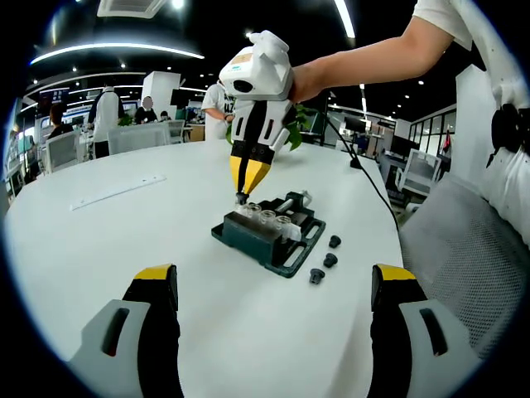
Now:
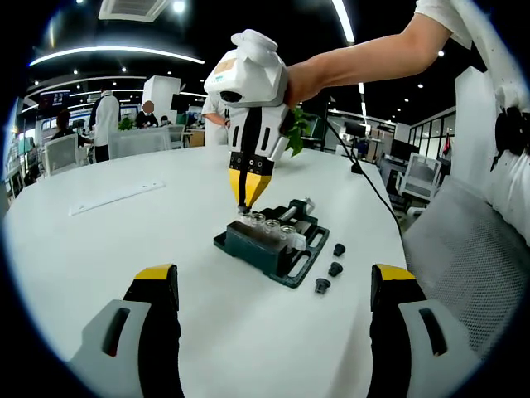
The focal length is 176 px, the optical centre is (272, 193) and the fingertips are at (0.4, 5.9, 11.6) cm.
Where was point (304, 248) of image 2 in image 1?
[299, 238]
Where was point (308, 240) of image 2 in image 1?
[304, 232]
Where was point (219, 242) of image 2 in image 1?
[217, 233]
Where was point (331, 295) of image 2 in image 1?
[326, 286]
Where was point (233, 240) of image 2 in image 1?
[230, 231]
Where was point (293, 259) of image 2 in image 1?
[289, 250]
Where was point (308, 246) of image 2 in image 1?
[304, 237]
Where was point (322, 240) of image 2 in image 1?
[318, 232]
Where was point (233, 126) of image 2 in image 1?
[238, 117]
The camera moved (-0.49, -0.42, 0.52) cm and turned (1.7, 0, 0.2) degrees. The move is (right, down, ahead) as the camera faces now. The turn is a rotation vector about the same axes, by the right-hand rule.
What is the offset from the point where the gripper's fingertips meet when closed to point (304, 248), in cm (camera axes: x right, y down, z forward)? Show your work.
In image 1: (299, 238)
Lens distortion: small
With the camera's turn undone = (299, 238) rotated by (-1.7, 0, -0.2) degrees = (299, 244)
Shift in x = 299 - 304 = -5 px, too small to triangulate
Depth ≈ 21.6 cm
Right of the camera ≈ 4.1 cm
Down from the camera ≈ 7.0 cm
Offset = (right, down, depth) - fingertips = (4.1, 7.0, 21.6) - (0.4, 5.9, 11.6) = (3.7, 1.1, 10.0) cm
Between the fingers? no
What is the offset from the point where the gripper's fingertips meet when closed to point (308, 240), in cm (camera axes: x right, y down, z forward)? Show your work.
In image 1: (304, 232)
Lens distortion: small
With the camera's turn undone = (304, 232) rotated by (-1.7, 0, -0.2) degrees = (304, 237)
Shift in x = 304 - 308 = -4 px, too small to triangulate
Depth ≈ 26.9 cm
Right of the camera ≈ 5.7 cm
Down from the camera ≈ 7.5 cm
Offset = (right, down, depth) - fingertips = (5.7, 7.5, 26.9) - (0.4, 5.9, 11.6) = (5.3, 1.6, 15.3) cm
Between the fingers? no
